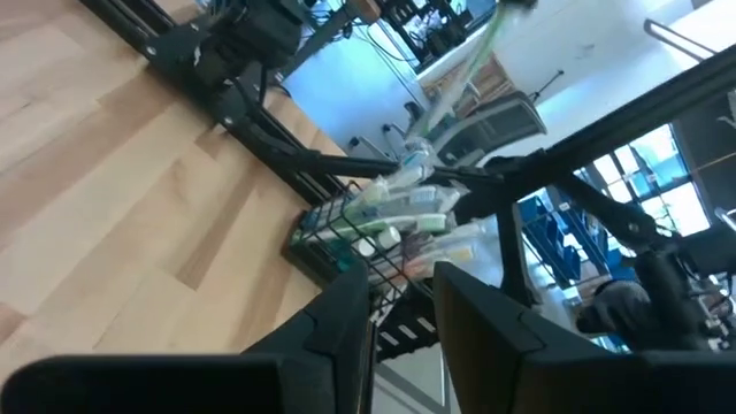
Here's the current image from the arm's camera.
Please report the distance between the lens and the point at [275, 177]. About 0.516 m.
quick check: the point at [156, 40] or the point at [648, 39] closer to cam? The point at [156, 40].
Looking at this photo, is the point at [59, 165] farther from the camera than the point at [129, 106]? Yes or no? No.
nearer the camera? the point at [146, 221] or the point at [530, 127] The point at [146, 221].
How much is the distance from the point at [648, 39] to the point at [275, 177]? About 4.334 m.
